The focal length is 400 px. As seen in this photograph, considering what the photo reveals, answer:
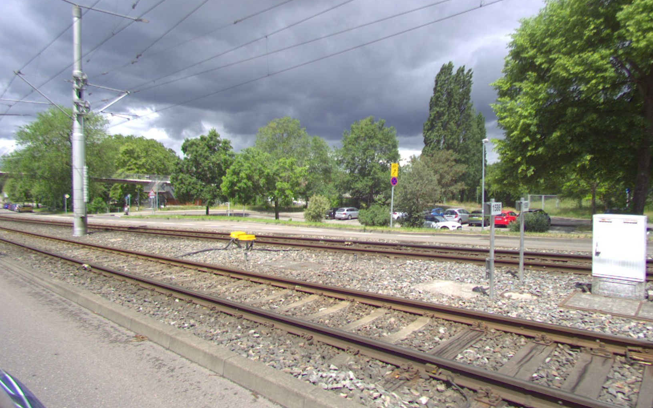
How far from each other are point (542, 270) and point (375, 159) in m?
48.6

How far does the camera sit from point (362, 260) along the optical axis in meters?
9.37

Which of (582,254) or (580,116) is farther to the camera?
(580,116)

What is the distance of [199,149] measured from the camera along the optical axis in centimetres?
5484

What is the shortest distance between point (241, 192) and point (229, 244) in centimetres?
2482

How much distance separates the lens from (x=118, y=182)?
76197 millimetres

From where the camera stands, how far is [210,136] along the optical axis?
56.9 meters

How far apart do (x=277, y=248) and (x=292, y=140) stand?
5423 cm

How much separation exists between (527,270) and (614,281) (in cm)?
144

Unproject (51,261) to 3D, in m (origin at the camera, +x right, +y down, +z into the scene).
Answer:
(-7.51, 1.52, 11.24)

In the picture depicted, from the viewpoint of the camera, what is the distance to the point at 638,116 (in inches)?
555

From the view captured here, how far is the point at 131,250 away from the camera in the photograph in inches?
512

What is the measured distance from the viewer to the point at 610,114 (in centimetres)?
1412

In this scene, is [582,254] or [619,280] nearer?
[619,280]

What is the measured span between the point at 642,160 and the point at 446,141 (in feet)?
150

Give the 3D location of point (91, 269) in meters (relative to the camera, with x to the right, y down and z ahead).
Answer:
(-5.35, 1.46, 9.33)

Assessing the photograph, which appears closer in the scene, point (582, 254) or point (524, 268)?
point (524, 268)

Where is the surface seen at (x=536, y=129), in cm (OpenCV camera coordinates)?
(766, -266, 1431)

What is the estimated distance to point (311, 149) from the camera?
219 ft

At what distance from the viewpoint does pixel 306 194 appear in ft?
208

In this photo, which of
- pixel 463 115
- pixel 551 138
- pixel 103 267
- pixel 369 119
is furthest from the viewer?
pixel 463 115

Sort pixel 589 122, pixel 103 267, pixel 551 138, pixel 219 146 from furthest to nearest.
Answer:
pixel 219 146, pixel 551 138, pixel 589 122, pixel 103 267

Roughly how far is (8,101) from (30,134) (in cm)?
6261
